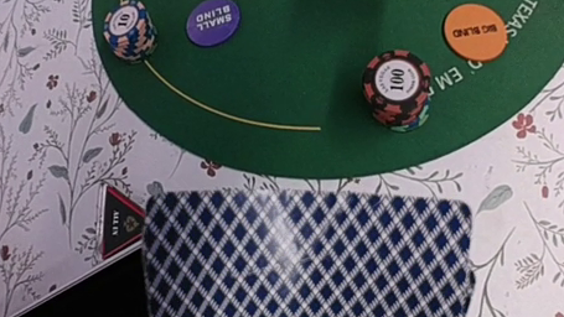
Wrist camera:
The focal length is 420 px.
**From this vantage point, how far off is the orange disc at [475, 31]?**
around 11.4 inches

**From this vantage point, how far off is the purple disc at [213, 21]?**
around 13.0 inches

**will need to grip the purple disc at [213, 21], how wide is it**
around 1.8 inches

